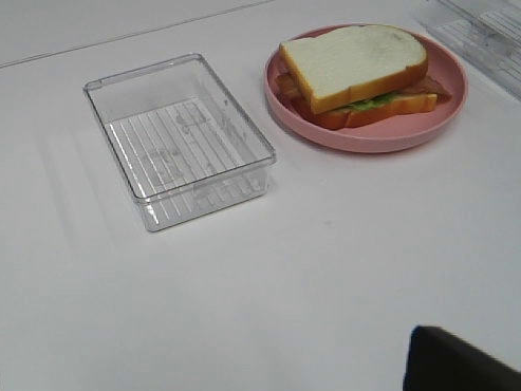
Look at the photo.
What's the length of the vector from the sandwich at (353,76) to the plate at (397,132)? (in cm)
approx. 7.4 centimeters
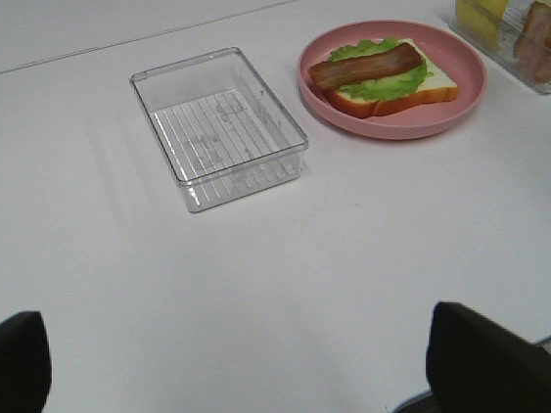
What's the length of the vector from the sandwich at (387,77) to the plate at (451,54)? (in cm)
approx. 10.5 centimeters
